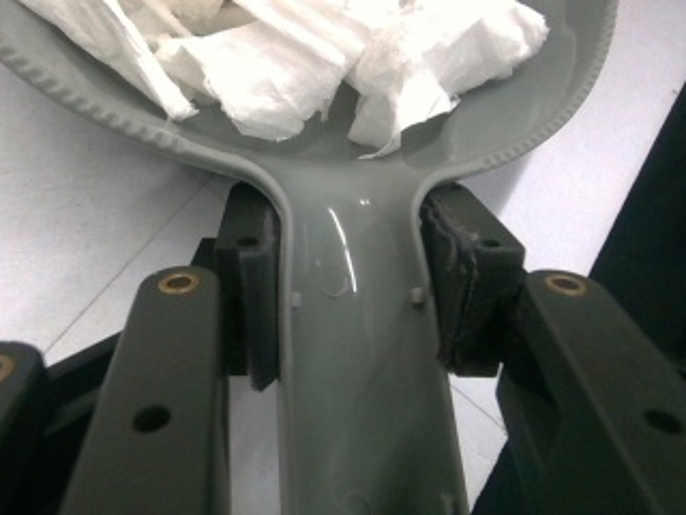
What's the distance from my viewpoint to the scraps at (290, 41)?
4.1 inches.
distance camera the point at (635, 125)
6.8 inches.
Please tell me the depth of the point at (395, 290) as seen from the camera.
3.7 inches.
Give me the depth of the point at (129, 35).
3.7 inches.
Say the depth of the point at (532, 142).
4.3 inches.
